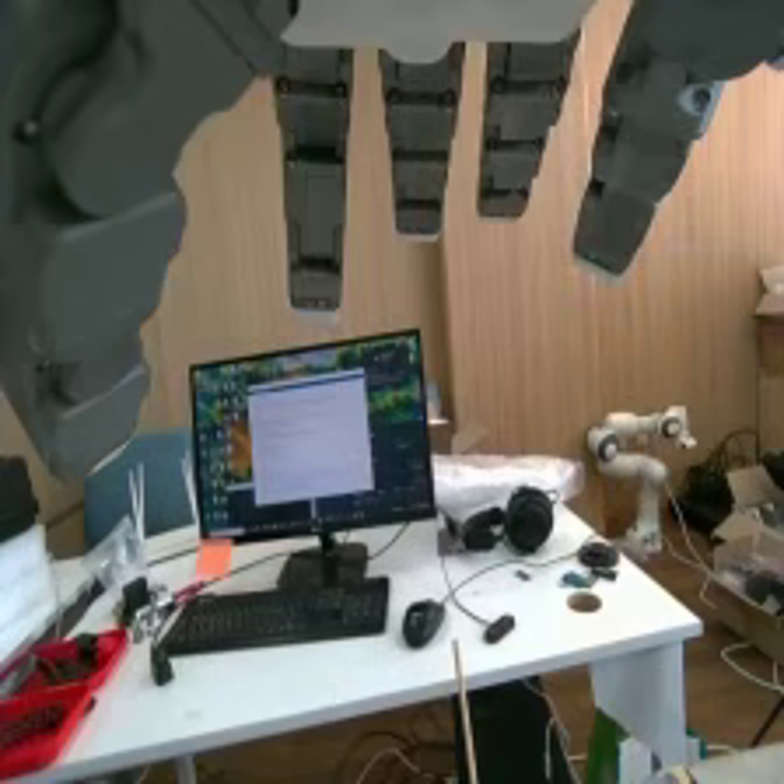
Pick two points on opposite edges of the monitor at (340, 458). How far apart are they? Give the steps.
Actual size ≈ 52.6 cm
Endpoints: (199, 470), (429, 452)
Size in the image = √((429 − 199)² + (470 − 452)²) = 231 px
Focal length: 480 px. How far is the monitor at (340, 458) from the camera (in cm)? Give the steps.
Distance = focal length × actual size / size in the image = 480 × 52.6 / 231 = 109.3 cm
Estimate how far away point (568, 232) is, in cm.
267.9
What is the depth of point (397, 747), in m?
1.617
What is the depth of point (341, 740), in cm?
168.2
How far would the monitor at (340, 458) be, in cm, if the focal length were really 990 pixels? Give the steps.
Distance = focal length × actual size / size in the image = 990 × 52.6 / 231 = 225.4 cm
